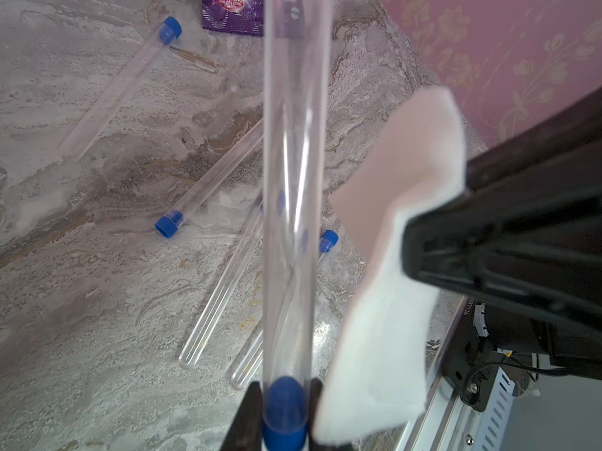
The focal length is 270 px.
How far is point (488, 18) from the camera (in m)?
0.411
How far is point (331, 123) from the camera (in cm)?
32.5
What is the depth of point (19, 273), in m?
0.187
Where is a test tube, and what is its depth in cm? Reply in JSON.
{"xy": [83, 137], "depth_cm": 21.3}
